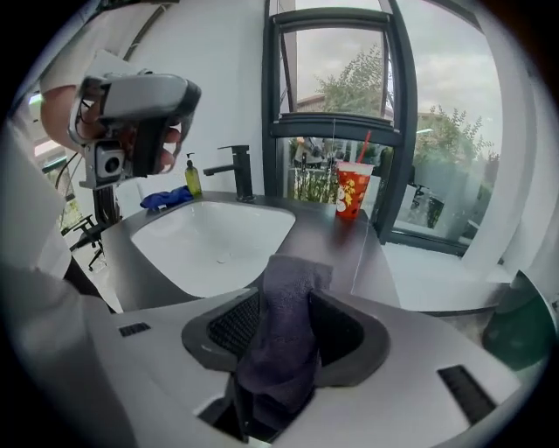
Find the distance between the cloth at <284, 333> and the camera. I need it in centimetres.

~9cm

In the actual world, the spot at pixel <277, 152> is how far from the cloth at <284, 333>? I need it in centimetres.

~94cm

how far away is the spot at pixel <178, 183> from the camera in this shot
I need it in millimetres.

~787mm

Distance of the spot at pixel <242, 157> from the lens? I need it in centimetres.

~37cm

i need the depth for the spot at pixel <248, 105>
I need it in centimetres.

~49cm

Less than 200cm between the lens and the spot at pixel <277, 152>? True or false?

true

